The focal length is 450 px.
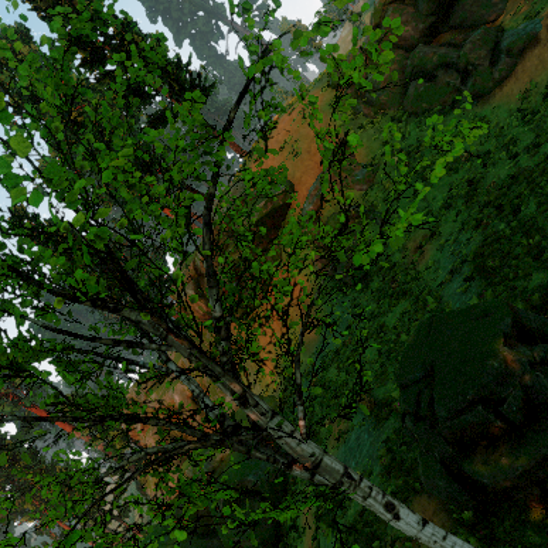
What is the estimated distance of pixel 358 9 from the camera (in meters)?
75.7

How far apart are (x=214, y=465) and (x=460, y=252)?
565 inches

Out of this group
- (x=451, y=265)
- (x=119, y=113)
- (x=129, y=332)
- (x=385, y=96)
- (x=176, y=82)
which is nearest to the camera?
(x=119, y=113)

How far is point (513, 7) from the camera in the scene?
1790 cm

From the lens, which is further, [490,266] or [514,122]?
[514,122]

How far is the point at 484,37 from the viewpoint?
1661cm

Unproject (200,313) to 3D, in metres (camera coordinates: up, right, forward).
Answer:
(-2.60, -4.38, 27.42)

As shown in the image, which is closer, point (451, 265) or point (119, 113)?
point (119, 113)

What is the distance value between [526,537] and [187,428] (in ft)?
19.2

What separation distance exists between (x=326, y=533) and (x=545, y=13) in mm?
17789

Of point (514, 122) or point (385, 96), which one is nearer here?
point (514, 122)

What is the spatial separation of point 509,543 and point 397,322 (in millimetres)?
8496

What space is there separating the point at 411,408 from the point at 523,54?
13.3 m

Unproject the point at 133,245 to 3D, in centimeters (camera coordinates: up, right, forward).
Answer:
(21, -124, 419)

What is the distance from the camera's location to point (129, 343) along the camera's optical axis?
5650mm

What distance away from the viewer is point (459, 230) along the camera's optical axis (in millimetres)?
14945

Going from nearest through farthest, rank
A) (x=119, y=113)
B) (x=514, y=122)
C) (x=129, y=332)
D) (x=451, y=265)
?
(x=119, y=113), (x=129, y=332), (x=451, y=265), (x=514, y=122)

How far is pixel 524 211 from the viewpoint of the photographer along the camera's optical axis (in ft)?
41.4

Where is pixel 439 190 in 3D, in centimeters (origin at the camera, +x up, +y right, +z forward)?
(285, 600, 1676)

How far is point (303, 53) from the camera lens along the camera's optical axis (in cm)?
511

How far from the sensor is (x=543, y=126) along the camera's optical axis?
14.1m

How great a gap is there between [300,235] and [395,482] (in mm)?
7158

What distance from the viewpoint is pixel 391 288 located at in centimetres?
1656
